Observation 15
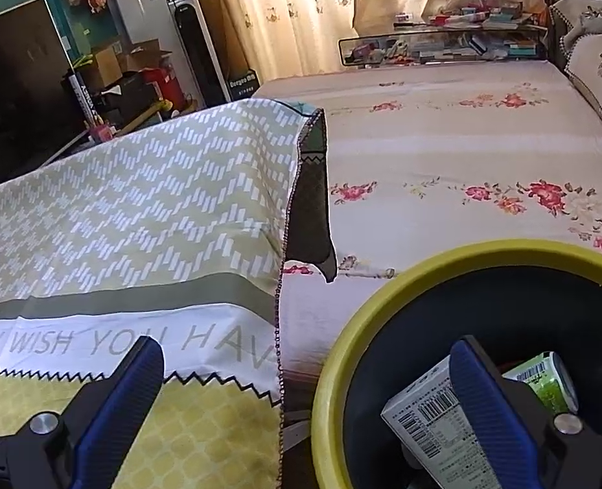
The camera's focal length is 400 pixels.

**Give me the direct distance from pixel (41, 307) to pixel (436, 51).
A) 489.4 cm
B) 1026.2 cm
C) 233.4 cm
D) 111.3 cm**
C

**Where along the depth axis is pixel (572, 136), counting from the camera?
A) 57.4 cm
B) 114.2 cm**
B

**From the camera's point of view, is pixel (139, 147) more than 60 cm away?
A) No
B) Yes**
A

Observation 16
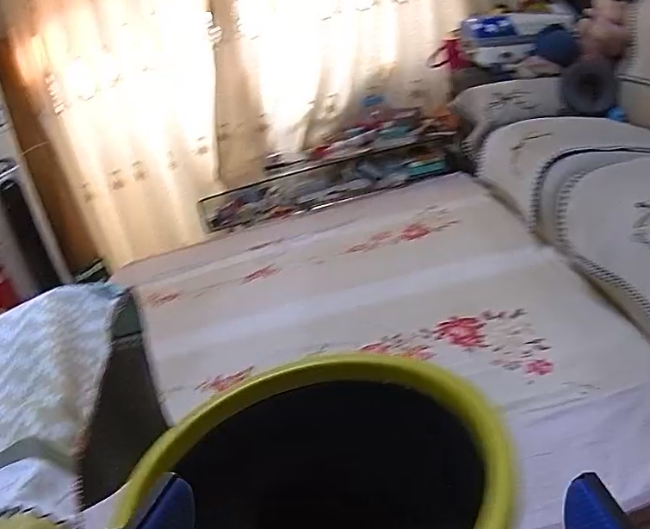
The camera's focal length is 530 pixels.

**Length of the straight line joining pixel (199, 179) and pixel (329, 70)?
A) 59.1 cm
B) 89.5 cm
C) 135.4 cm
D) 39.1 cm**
B

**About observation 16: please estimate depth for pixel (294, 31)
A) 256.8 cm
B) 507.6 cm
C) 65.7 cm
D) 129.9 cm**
A

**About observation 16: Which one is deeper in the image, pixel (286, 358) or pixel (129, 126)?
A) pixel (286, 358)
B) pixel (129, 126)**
B

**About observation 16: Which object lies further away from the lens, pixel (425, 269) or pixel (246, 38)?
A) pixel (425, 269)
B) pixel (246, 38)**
B

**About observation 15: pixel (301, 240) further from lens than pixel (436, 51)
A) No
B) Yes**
A

